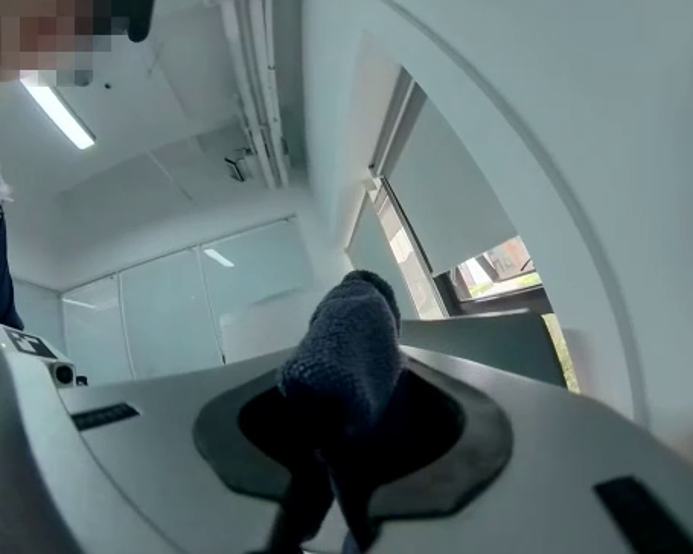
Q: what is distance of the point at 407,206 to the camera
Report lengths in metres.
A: 1.071
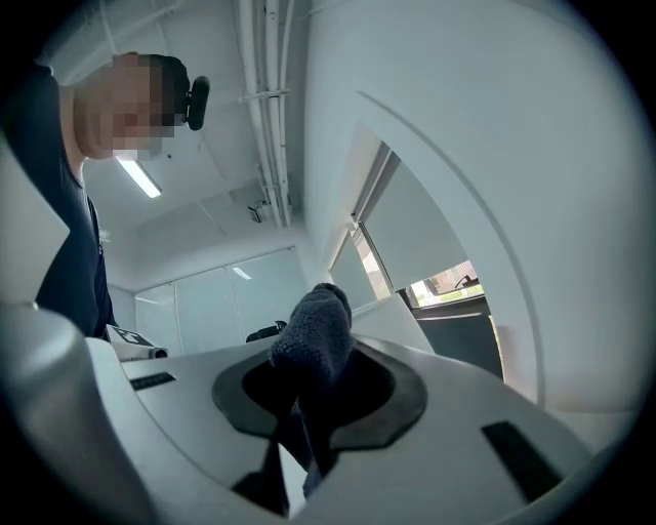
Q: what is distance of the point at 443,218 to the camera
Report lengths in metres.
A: 0.547
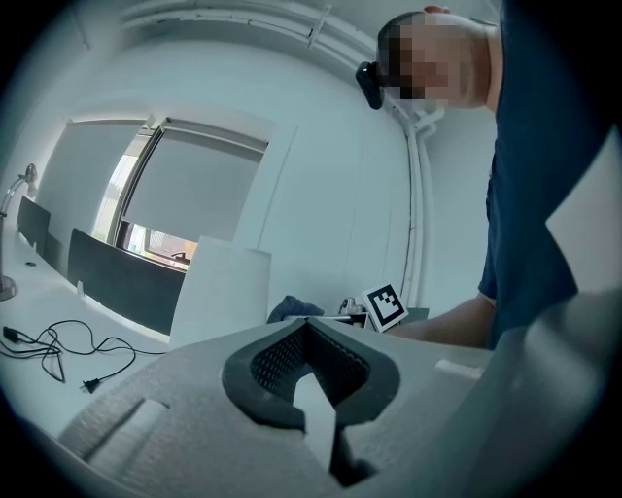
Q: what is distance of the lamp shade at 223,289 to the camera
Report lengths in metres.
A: 0.174
